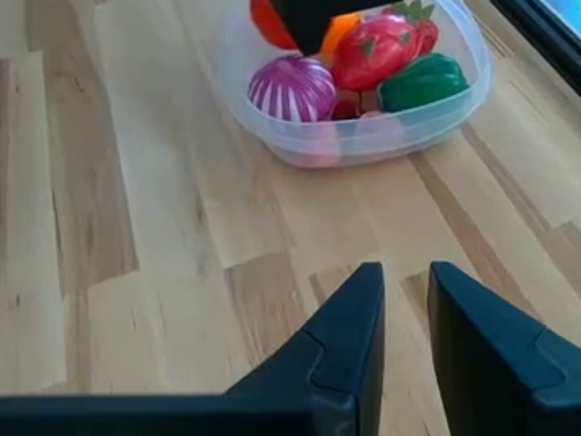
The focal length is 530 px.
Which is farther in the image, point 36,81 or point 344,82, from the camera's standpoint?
point 36,81

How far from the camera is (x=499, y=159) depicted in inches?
13.15

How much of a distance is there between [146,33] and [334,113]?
0.613 ft

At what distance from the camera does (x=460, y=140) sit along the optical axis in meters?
0.35

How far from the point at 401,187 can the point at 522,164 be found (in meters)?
0.08

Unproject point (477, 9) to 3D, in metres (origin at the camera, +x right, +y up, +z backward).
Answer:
(0.155, 0.174, -0.422)

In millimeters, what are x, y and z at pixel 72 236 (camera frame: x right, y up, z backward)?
(-128, -11, -339)

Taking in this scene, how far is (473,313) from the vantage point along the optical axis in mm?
78

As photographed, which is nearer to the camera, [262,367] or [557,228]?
[262,367]

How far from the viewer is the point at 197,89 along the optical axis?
1.320 feet

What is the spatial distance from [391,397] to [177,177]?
7.54 inches

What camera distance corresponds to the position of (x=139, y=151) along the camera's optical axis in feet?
1.22

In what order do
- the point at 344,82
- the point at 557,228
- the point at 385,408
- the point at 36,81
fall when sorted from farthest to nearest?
the point at 36,81 > the point at 344,82 > the point at 557,228 > the point at 385,408

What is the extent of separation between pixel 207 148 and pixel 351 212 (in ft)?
0.36

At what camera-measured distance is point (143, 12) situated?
46.3cm

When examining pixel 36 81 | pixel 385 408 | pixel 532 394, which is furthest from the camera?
pixel 36 81

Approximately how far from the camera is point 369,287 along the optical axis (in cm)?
9.3

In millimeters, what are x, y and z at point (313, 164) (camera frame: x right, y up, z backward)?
(15, 34, -339)

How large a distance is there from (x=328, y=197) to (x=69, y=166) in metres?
0.17

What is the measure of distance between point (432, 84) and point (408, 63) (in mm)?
27

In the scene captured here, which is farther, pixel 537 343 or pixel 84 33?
pixel 84 33

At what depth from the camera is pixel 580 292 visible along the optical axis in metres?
0.28

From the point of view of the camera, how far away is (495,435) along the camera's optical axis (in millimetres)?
67
